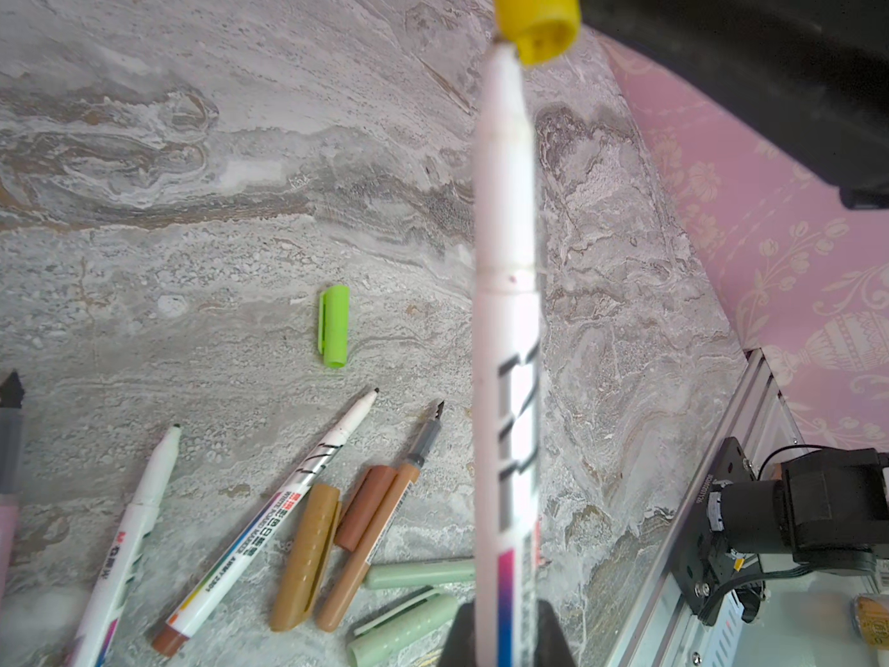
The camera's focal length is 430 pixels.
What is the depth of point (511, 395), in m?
0.06
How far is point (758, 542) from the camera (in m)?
0.39
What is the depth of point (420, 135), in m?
0.32
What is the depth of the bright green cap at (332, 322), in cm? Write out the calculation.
True span ~ 4.2 cm
Edges: (331, 367), (334, 285)
Span in pixels = sqrt((334 - 331)**2 + (367 - 285)**2) = 82 px
Distance = focal length * true span / span in pixels = 430 * 4.2 / 82 = 22.0 cm
